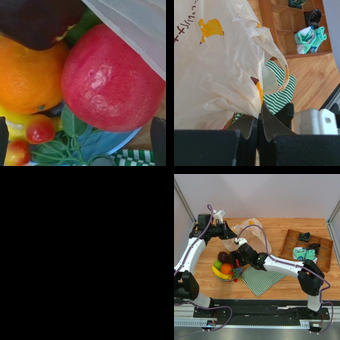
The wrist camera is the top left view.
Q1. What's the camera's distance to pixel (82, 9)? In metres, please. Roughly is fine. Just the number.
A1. 0.20

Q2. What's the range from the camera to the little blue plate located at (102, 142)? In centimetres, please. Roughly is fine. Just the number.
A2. 25

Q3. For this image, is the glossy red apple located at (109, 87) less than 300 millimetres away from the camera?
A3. yes

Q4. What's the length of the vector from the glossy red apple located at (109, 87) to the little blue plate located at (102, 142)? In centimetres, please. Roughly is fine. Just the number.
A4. 7

